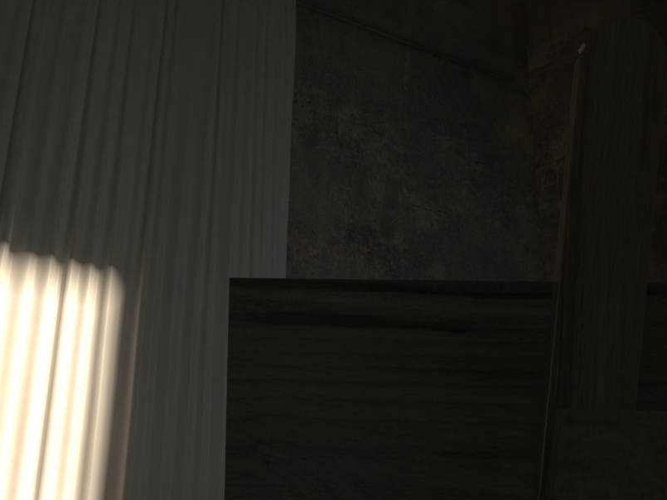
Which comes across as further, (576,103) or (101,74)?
(101,74)

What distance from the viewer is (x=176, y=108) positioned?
852cm

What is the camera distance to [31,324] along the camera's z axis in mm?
6821

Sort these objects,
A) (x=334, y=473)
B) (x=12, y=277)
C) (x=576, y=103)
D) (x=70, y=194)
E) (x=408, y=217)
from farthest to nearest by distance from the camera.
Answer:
(x=408, y=217) > (x=70, y=194) > (x=12, y=277) > (x=576, y=103) > (x=334, y=473)

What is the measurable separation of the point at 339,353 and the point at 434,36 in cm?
1132

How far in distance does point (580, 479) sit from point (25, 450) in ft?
22.4

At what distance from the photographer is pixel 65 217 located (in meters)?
7.46

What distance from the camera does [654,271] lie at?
9800mm

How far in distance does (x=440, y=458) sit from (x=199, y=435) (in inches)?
277

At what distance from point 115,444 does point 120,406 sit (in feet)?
1.21

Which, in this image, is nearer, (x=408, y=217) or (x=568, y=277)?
(x=568, y=277)

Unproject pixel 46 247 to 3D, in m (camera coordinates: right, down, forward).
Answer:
(-2.83, -0.03, 7.19)

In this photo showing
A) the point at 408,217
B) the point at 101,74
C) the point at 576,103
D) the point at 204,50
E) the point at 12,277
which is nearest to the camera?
the point at 576,103

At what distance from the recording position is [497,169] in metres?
10.8

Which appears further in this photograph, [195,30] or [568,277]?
[195,30]

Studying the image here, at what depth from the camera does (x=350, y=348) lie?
1.32 feet

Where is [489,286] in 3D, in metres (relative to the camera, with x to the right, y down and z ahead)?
(0.09, 0.02, 0.41)

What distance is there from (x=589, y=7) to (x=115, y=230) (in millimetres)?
8153

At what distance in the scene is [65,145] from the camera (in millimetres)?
7698

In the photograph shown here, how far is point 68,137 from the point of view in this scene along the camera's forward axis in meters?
7.74

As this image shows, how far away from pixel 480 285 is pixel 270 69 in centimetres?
925

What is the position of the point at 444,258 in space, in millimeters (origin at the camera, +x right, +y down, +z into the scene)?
(1448, 125, 9681)

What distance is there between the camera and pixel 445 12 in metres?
11.5
